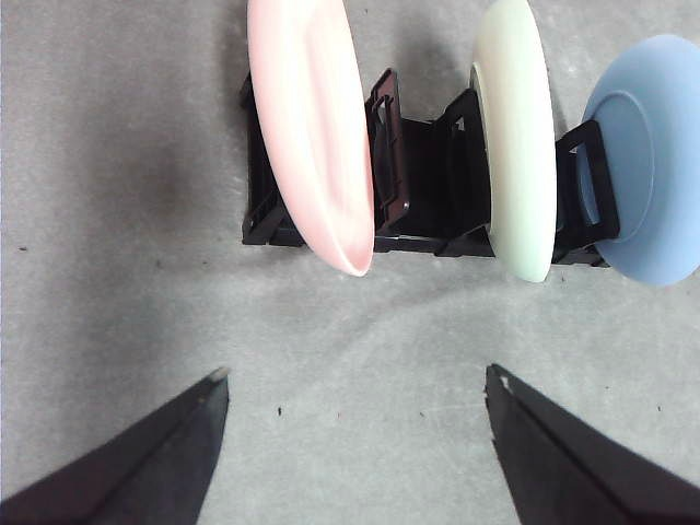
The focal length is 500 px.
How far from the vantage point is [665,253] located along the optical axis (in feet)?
1.208

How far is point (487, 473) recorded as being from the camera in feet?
1.267

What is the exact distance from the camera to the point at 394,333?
382mm

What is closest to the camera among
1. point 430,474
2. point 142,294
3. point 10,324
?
point 10,324

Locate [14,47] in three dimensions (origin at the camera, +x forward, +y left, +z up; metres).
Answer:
(0.313, 0.217, 0.137)

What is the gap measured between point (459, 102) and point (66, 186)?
28.2cm

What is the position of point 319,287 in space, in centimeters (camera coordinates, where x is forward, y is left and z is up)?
(36.4, 2.8, -1.8)

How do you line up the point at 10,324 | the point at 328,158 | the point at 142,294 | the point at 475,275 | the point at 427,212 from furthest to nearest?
the point at 475,275
the point at 427,212
the point at 328,158
the point at 142,294
the point at 10,324

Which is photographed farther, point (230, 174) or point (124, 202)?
point (230, 174)

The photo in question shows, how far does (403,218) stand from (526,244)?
0.110 m

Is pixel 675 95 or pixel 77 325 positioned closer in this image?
pixel 77 325

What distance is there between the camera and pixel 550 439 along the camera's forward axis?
0.087 metres

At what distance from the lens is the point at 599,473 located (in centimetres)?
7.6

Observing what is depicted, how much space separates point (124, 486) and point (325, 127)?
0.291 m

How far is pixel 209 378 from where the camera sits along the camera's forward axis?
11.5cm

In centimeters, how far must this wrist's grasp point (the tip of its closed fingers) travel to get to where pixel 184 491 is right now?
4.6

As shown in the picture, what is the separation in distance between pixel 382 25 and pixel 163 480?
1.492 feet

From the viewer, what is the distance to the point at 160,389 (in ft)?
0.986

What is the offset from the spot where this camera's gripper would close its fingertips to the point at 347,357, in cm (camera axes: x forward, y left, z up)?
(23.6, 0.9, -3.9)

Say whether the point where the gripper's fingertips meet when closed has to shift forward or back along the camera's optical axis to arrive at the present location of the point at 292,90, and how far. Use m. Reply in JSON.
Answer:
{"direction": "forward", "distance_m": 0.087}

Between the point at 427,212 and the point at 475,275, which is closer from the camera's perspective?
the point at 427,212

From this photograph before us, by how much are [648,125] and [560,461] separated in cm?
36.3

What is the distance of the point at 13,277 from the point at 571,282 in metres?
0.448

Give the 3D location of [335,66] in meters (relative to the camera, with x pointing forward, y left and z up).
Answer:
(0.343, 0.016, 0.136)

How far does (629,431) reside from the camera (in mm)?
465

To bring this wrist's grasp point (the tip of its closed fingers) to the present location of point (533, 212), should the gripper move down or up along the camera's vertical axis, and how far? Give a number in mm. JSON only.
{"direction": "up", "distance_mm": 59}

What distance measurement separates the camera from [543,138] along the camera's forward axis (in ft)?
0.904
